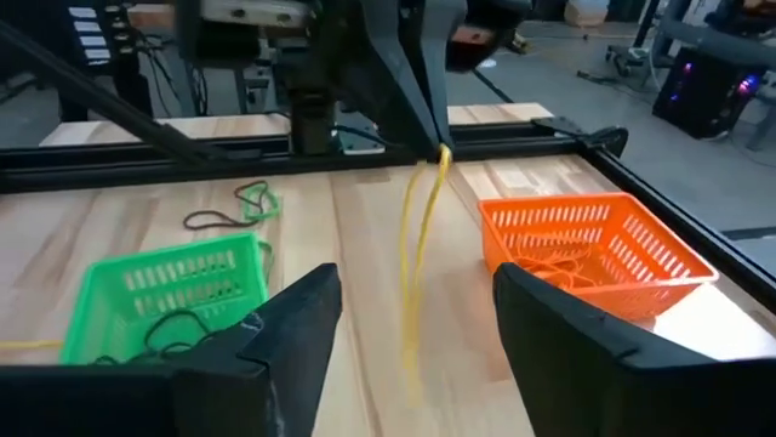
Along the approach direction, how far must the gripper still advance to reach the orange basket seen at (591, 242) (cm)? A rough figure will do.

25

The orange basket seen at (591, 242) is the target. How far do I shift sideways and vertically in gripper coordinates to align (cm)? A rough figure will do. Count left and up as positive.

[-19, -10]

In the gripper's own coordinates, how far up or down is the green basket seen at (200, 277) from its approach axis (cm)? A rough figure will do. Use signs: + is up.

-10

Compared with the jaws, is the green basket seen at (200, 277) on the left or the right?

left

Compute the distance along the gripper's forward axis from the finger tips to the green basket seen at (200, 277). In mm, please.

171

